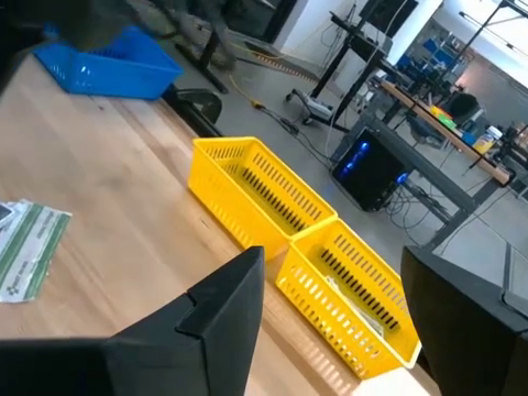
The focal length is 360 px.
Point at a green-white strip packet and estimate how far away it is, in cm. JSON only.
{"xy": [13, 268], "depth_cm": 23.3}
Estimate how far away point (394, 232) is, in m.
2.776
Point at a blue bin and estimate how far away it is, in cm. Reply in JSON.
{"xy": [130, 70], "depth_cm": 44.0}
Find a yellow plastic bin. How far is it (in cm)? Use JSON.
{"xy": [331, 296], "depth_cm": 32.1}
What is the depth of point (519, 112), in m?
3.919
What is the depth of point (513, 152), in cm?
266.8
